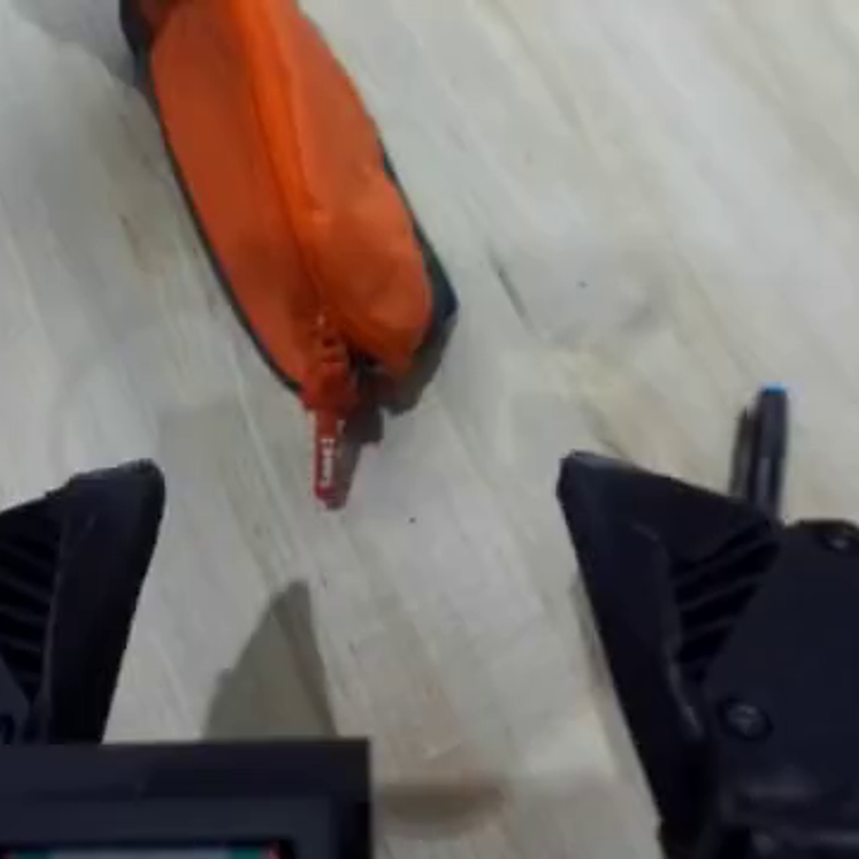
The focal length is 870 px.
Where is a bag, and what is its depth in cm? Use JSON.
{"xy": [287, 177], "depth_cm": 27.6}
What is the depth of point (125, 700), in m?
0.319
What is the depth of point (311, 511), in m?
0.332
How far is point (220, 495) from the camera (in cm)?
33.8
